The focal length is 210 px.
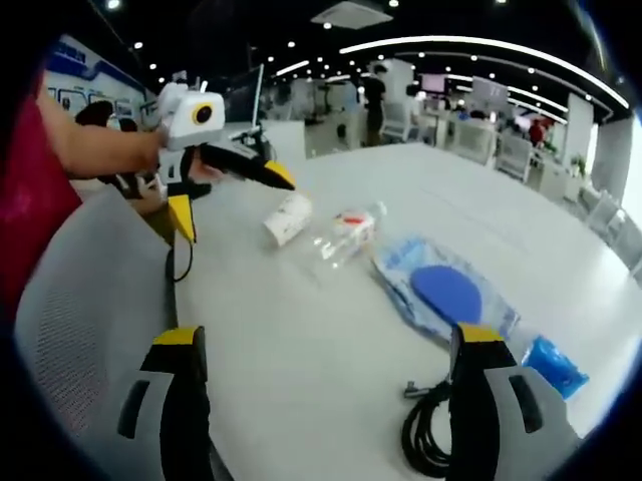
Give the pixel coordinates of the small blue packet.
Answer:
[554,365]

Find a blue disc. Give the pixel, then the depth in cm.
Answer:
[446, 292], 23.4 cm

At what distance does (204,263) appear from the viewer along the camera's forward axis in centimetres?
31.6

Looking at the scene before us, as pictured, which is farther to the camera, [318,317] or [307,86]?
[307,86]

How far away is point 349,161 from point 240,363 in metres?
0.70

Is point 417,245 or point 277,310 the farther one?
point 417,245

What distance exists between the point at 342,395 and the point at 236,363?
0.12 m

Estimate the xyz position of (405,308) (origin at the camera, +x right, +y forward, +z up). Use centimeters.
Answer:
(9.6, 23.2, -8.6)

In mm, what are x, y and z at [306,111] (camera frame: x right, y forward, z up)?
(-458, 4472, 2985)

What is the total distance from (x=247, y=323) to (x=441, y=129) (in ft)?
12.66

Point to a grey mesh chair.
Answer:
[81,291]

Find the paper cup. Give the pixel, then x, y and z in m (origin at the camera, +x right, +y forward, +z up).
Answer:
[287,217], at (-0.059, 0.325, 0.028)

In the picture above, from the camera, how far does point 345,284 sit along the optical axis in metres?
0.28

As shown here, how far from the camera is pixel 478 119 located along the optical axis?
7.029 feet

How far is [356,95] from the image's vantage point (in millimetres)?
3382

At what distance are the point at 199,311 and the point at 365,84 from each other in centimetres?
389.2

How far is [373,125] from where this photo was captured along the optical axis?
3.30m

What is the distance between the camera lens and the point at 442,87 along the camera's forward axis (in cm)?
228.8

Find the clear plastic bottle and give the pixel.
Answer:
(345,232)

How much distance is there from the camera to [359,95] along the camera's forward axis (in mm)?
3346

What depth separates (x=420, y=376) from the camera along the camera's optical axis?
16.6 cm

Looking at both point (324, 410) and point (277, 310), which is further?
point (277, 310)
